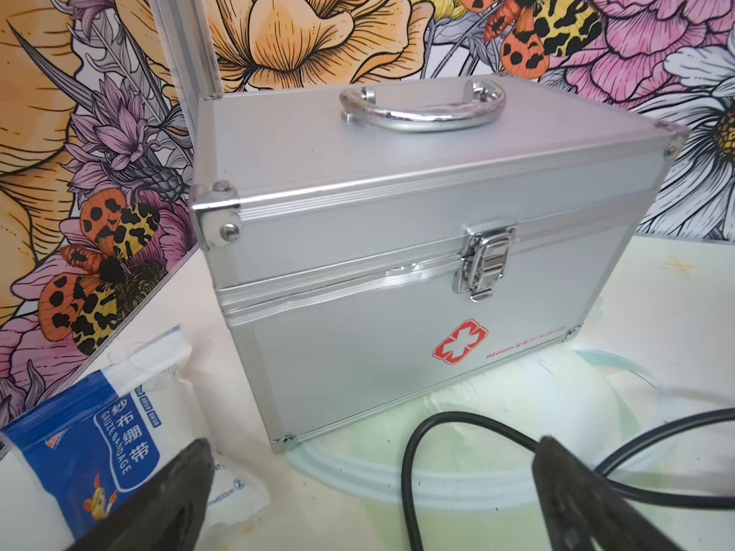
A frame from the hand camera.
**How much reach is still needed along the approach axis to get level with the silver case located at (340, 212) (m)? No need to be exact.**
0.06 meters.

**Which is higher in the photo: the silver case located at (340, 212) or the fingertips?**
The silver case located at (340, 212).

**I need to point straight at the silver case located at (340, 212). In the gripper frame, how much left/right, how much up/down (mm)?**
Left by 14 millimeters; up by 52 millimeters.

